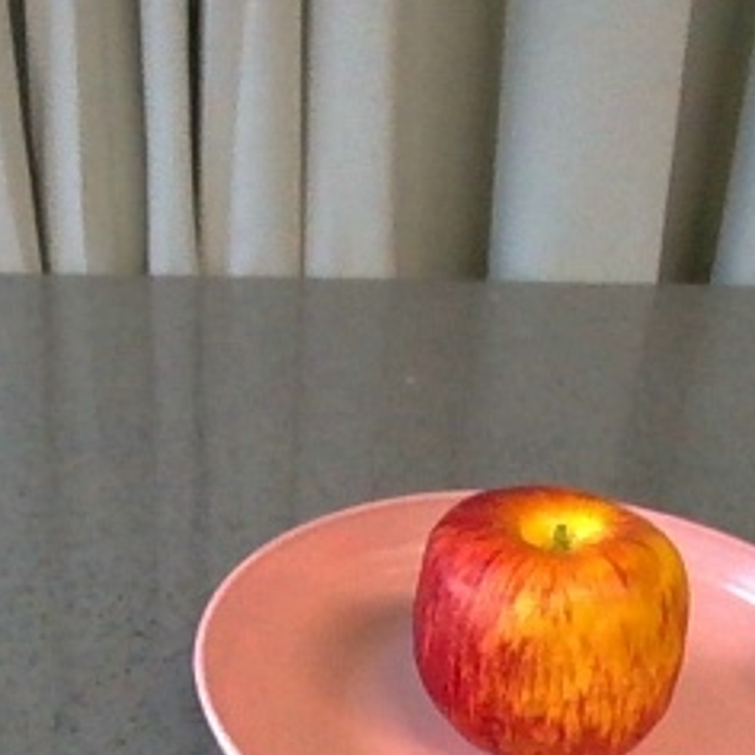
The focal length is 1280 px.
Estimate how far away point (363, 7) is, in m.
0.651
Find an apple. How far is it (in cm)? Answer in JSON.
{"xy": [555, 625], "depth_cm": 30.4}
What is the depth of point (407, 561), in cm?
41.4
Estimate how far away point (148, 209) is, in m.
0.732
